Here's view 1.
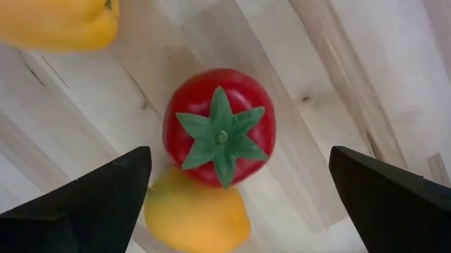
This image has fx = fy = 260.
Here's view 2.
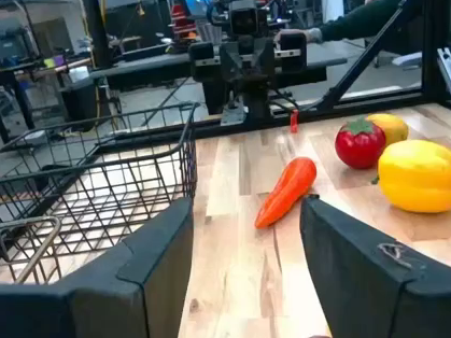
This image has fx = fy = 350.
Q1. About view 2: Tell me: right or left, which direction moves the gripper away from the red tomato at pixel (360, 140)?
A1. left

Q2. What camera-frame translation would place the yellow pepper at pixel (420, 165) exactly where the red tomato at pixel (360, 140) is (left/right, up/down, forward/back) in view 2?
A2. left: 1.2 centimetres, up: 2.9 centimetres, forward: 12.3 centimetres

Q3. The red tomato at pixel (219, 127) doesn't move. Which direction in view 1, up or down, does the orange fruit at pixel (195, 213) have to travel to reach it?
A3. up

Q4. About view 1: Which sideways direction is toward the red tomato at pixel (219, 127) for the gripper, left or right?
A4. left

